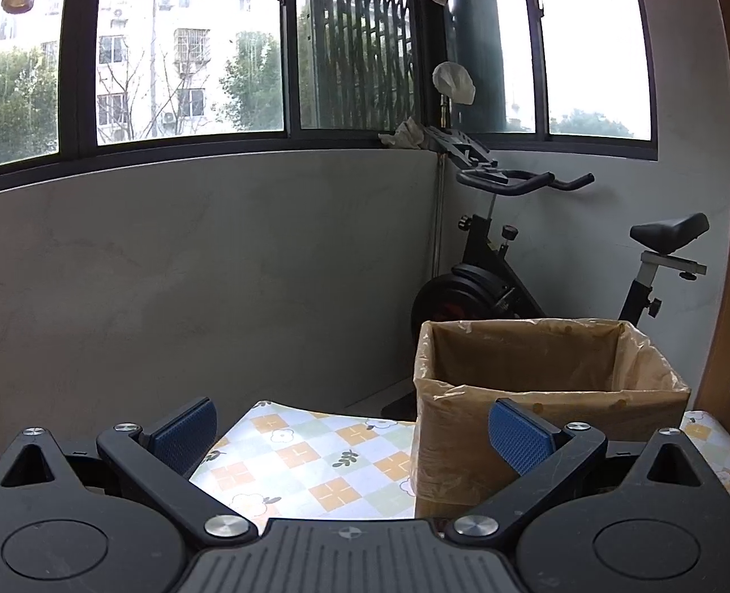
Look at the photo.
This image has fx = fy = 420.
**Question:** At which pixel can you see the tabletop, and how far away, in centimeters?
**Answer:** (x=303, y=461), 62 centimeters

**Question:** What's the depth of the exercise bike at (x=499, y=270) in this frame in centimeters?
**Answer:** 138 centimeters.

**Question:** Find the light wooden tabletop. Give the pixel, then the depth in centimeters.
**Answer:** This photo doesn't show any light wooden tabletop.

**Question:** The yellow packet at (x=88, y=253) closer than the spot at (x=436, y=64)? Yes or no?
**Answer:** This photo doesn't show any yellow packet.

